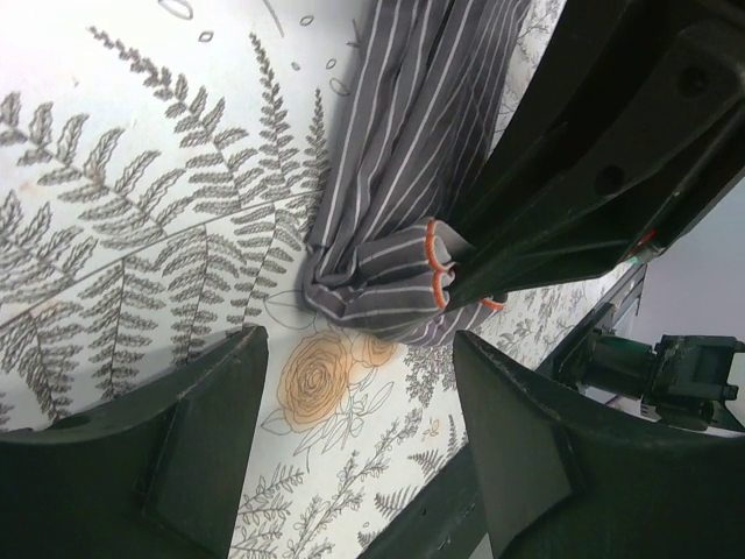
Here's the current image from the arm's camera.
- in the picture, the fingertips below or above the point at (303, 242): below
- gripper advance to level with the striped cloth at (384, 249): 3.3 centimeters
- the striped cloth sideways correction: 0.9 centimeters to the right
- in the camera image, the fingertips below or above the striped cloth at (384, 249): below
